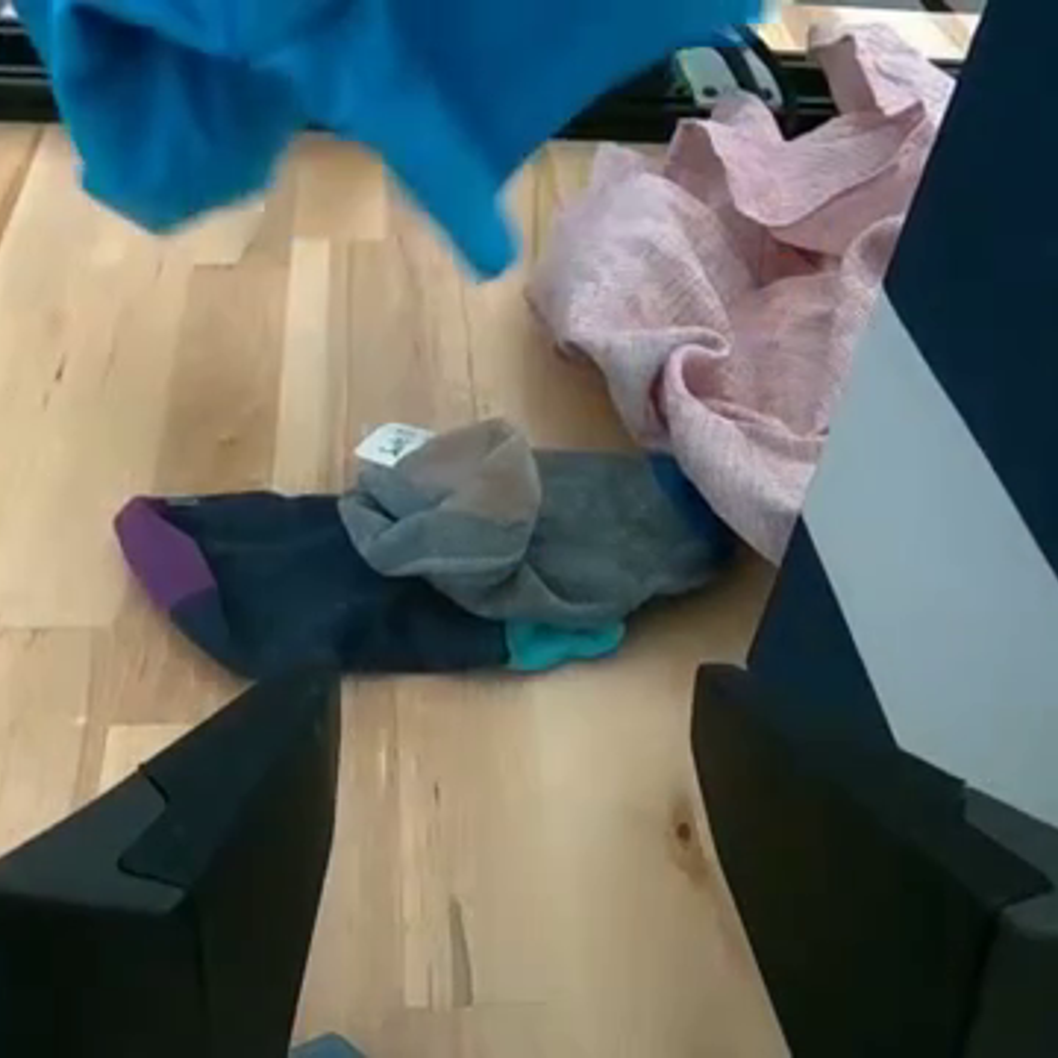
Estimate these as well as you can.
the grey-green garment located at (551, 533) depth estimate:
30.9 centimetres
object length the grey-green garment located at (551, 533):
12.2 centimetres
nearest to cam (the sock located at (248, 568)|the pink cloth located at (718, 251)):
the sock
